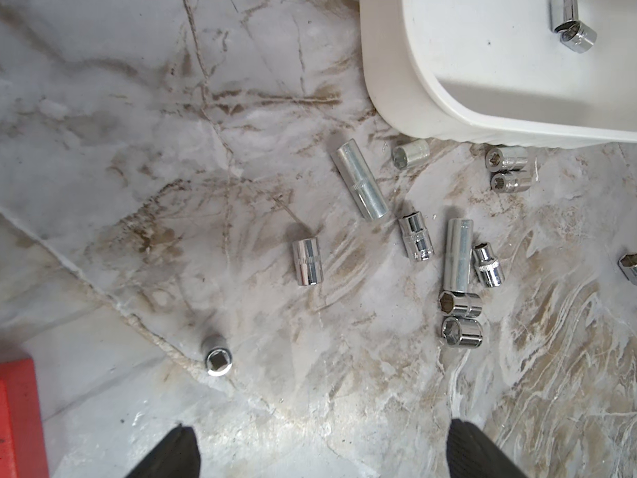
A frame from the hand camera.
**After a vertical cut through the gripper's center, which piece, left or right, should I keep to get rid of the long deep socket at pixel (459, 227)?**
Left.

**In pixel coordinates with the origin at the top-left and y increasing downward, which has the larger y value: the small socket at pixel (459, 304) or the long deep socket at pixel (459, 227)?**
The small socket.

